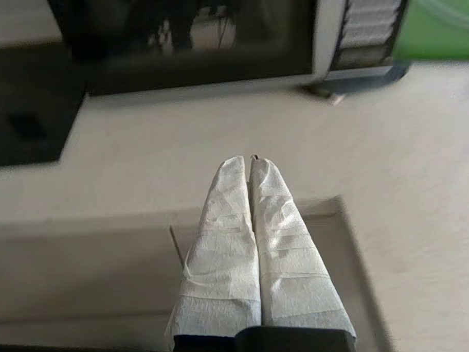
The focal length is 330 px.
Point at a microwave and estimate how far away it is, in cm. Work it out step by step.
Location: (151, 47)
Edge pixels: (67, 47), (393, 47)
Size in pixels = 393 - 67 = 326 px
Real size ≈ 49.0 cm
Distance from the camera = focal length * real size / size in pixels = 330 * 49.0 / 326 = 49.6 cm
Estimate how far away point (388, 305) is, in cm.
31.8
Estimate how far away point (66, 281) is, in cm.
57.1
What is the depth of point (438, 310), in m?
0.311
